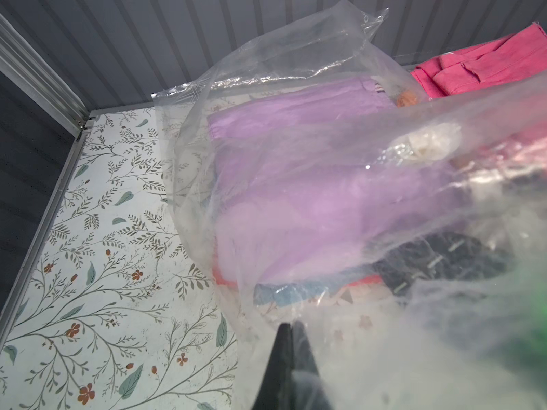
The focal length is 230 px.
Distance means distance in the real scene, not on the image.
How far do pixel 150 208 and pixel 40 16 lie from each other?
0.348 meters

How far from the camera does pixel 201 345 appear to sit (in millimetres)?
283

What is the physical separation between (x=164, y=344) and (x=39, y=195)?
15.57 inches

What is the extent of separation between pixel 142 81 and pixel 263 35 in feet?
0.894

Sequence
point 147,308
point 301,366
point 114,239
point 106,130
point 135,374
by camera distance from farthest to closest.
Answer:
point 106,130
point 114,239
point 147,308
point 135,374
point 301,366

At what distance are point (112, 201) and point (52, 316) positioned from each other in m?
0.164

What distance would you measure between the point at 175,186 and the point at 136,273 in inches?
5.41

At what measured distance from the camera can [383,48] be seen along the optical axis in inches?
18.63

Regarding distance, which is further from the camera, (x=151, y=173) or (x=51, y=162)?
(x=51, y=162)

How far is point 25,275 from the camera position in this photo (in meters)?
0.359

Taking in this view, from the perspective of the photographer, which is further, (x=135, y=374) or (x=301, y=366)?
(x=135, y=374)

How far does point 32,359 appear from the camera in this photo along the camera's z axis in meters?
0.303

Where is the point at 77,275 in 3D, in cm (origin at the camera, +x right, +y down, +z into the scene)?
(-27.8, 9.5, 34.8)

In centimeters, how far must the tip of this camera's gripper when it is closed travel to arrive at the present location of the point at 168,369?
25.7

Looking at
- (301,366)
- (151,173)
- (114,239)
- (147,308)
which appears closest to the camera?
(301,366)

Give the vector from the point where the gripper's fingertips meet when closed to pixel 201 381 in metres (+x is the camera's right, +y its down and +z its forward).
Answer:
(-0.087, 0.137, 0.171)

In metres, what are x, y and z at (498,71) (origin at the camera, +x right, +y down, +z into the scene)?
(0.348, -0.193, 0.328)

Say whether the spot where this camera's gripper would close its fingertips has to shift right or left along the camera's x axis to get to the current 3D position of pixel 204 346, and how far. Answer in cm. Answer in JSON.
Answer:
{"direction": "left", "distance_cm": 8.8}

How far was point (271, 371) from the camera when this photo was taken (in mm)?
69

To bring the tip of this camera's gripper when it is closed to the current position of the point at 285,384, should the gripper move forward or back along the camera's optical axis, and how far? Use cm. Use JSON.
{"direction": "back", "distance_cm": 3.1}

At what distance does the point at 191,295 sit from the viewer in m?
0.312

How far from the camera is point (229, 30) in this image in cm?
43.6

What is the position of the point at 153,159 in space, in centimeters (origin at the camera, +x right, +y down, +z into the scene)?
(-21.7, -7.8, 43.6)

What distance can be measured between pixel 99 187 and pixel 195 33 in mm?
312

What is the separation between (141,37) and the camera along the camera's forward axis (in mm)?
438

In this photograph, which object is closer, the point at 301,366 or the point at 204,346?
the point at 301,366

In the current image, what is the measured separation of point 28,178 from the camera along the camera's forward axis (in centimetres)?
45.0
